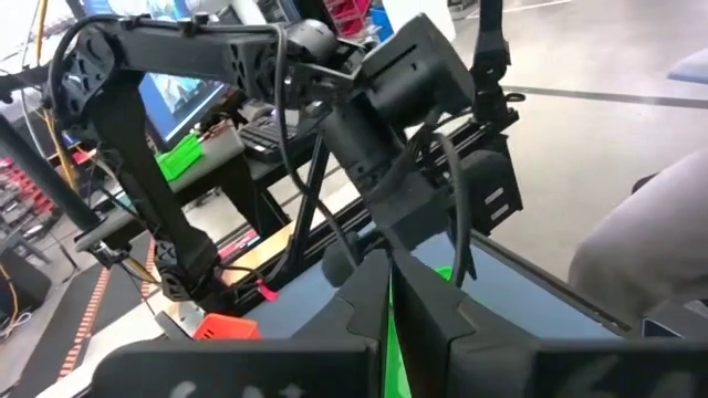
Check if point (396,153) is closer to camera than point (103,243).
yes
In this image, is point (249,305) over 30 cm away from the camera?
yes
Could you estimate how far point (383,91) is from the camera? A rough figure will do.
about 27 cm
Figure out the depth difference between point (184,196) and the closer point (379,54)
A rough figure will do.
about 59 cm
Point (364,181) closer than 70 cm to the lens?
yes
